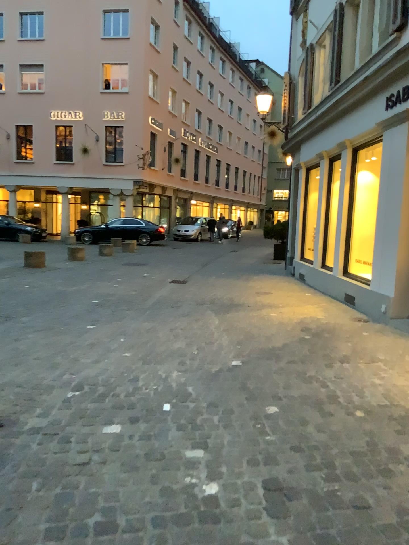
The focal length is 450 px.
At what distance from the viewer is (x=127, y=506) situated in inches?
79.3

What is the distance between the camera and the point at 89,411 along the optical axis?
2998mm

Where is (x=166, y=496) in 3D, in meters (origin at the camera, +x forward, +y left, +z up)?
(2.10, 0.17, -1.07)

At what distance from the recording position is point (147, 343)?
468 cm

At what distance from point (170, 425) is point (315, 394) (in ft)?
3.91

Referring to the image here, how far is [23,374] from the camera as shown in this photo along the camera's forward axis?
365 cm

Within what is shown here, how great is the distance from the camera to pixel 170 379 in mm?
3664

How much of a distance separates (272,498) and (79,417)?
1.38 metres

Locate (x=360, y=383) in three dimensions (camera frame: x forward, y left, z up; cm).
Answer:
(362, -126, -94)

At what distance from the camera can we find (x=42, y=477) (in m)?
2.22

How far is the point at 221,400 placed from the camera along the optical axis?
10.6 ft

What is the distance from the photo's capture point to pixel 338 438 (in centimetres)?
268

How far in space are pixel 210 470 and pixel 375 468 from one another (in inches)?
34.0

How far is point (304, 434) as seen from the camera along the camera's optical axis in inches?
107

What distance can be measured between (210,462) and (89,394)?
125 cm

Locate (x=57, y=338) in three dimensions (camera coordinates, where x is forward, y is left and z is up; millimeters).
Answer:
(4707, 1527, -753)
